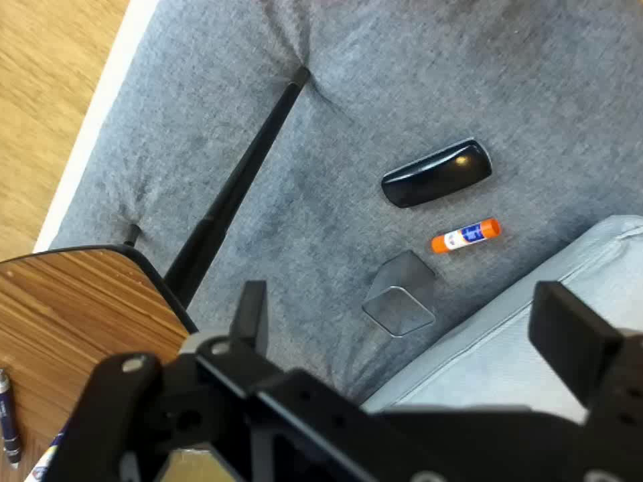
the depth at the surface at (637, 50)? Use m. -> 0.602 m
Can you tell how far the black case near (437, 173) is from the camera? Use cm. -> 69.3 cm
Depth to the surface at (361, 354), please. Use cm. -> 91.8 cm
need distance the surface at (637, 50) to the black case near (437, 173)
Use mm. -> 271 mm
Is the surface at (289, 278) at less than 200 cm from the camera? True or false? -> true
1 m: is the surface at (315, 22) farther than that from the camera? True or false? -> false
